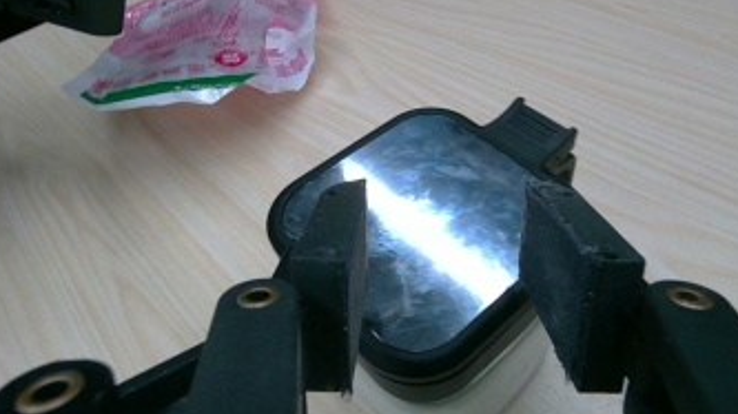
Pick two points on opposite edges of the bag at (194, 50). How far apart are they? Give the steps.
Physical span ≈ 14.7 cm
Edge pixels: (65, 86), (315, 17)
Span in the image = √((315 − 65)² + (86 − 17)²) = 259 px
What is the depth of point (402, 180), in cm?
14.1
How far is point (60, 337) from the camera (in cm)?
21.6
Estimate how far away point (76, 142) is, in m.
0.304
